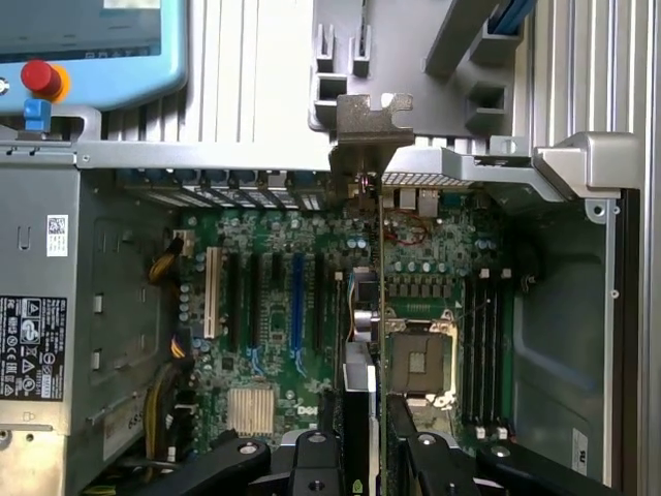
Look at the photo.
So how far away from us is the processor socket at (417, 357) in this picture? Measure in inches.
around 15.2 inches
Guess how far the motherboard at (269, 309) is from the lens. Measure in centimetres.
around 39.2 centimetres
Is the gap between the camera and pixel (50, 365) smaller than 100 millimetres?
no
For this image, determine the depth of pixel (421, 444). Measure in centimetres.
around 9.5 centimetres
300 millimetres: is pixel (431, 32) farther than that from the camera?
yes
